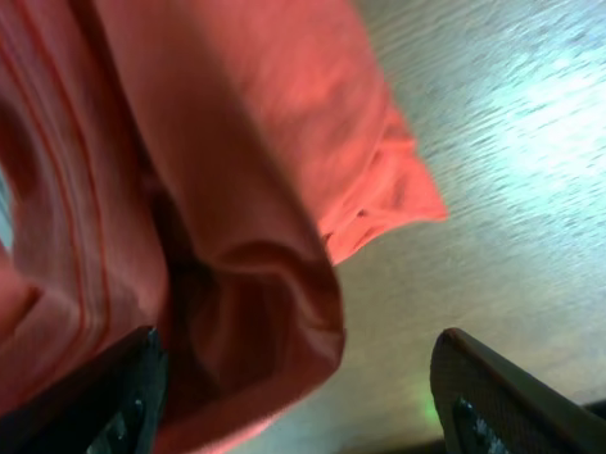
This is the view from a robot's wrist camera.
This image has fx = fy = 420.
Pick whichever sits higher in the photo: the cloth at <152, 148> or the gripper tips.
The cloth at <152, 148> is higher in the photo.
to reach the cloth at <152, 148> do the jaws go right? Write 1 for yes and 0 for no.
0
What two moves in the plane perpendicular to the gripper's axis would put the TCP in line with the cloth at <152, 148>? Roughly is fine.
It's 0.05 m to the left and 0.04 m up in the gripper's frame.
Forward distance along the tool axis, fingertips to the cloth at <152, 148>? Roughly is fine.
The cloth at <152, 148>: 0.07 m.
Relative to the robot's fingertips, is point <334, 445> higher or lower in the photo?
In the photo, point <334, 445> appears lower than the robot's fingertips.
